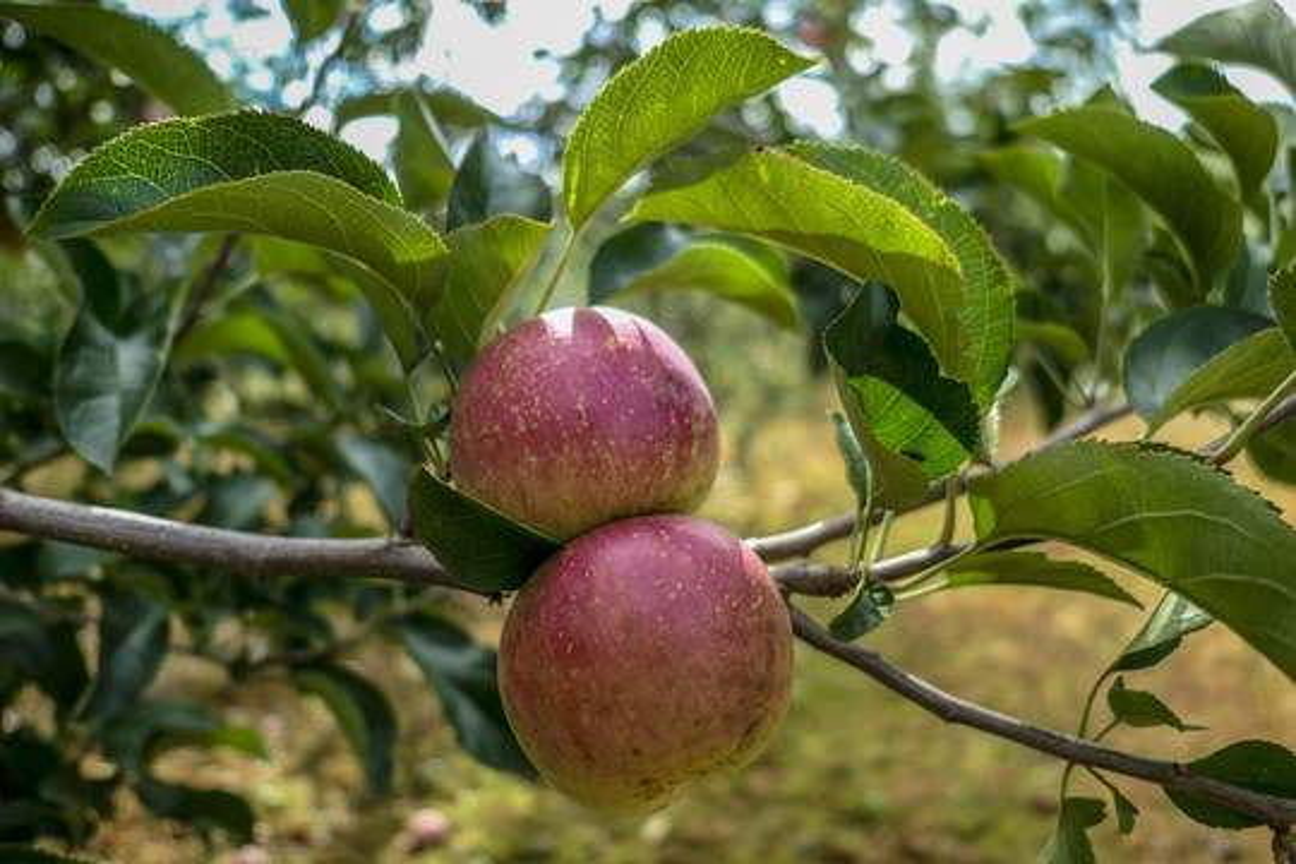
I want to know how far the red apple at (646, 663) is from the camera. Measure in millimeters. Number only. 357
I want to know how far the leaf stem at (560, 270) is from the camera. Measure in millimeters. Number only. 407
I want to know how far pixel (675, 438) is from the camera. Measure in millimeters. Number only. 387
I want to know how far the green leaf at (248, 193) is from the camera. Measure in millimeters. Number only. 347
